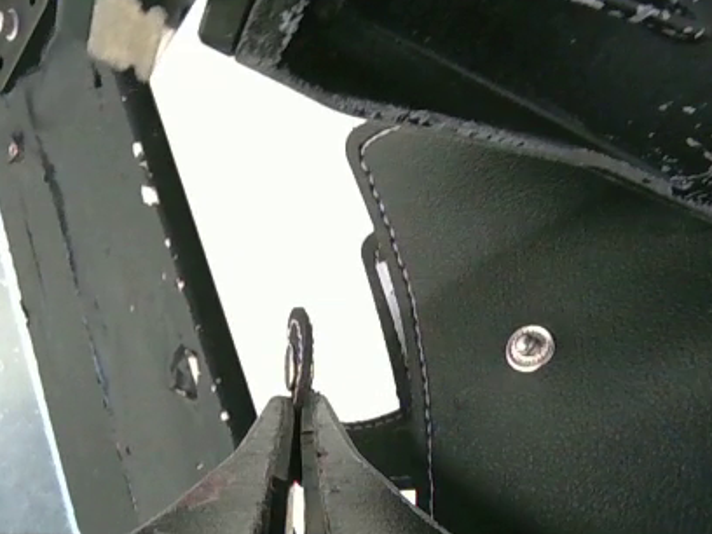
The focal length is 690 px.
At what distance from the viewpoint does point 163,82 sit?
240mm

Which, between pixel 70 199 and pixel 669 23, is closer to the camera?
pixel 669 23

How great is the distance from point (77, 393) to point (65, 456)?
0.03 metres

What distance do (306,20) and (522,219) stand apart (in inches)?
3.11

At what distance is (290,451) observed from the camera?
109 millimetres

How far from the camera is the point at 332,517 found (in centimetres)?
8.2

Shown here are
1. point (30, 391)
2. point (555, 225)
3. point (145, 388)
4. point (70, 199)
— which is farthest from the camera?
point (30, 391)

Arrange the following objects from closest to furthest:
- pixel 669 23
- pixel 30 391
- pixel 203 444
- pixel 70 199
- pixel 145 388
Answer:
pixel 669 23
pixel 203 444
pixel 145 388
pixel 70 199
pixel 30 391

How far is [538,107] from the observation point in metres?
0.10

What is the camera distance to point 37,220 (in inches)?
11.65

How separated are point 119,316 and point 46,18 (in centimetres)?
13.1

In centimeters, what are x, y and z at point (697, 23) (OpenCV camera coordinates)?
(4.2, -3.0, 8.8)

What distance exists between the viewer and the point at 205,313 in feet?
0.74

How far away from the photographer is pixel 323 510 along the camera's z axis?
0.276 ft

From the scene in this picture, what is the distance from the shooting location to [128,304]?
0.825 feet

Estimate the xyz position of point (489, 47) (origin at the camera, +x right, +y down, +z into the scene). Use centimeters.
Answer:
(1.7, -2.8, 9.1)

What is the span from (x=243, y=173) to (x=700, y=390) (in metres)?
0.14

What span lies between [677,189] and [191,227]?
16.3 cm

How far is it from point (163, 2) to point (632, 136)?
68mm

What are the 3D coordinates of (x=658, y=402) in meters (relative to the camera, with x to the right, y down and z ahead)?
(0.056, 0.025, 0.127)

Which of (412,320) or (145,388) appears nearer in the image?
(412,320)

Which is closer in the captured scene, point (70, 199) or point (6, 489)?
point (70, 199)

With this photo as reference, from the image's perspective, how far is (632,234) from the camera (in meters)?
0.13
